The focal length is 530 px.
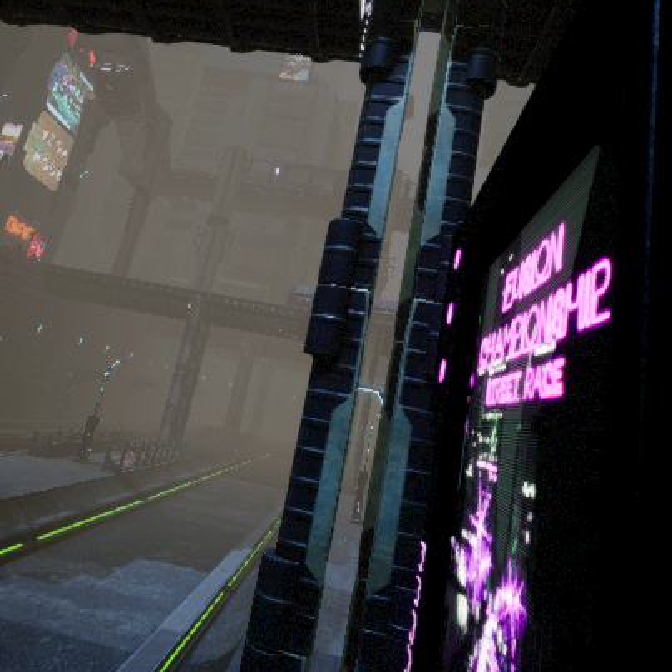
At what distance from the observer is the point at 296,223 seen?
2667 inches

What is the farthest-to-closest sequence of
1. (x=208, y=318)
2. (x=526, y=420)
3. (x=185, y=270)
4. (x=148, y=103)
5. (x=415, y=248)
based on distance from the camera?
(x=185, y=270) → (x=148, y=103) → (x=208, y=318) → (x=415, y=248) → (x=526, y=420)

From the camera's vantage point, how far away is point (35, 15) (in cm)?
794

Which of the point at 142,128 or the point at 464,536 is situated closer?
the point at 464,536

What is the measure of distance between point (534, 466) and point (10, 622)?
15428 mm

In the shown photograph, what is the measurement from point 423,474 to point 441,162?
289 cm

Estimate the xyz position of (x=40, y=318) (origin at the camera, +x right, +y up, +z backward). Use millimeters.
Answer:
(-23957, 1572, -42522)

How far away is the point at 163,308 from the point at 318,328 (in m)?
38.4

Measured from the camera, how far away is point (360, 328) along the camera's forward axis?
4844 mm

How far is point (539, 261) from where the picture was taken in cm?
175

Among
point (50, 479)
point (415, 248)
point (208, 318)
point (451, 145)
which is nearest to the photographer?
point (451, 145)

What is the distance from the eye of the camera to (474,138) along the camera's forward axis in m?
5.14

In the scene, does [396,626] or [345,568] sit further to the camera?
[345,568]

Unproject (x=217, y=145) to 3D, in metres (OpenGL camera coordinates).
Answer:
(-17.14, 27.59, -73.46)

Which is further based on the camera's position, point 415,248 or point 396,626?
point 415,248

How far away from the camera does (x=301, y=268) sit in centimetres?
6769

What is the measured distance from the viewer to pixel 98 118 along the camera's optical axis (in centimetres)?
4982

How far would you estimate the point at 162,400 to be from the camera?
7281 centimetres

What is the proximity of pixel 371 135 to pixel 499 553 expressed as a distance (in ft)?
14.2

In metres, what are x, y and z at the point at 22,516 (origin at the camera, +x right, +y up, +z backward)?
(-11.33, -6.39, -19.73)

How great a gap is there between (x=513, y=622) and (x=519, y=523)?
0.25 m

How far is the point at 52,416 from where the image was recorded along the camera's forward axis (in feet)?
156

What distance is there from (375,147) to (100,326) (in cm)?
5265
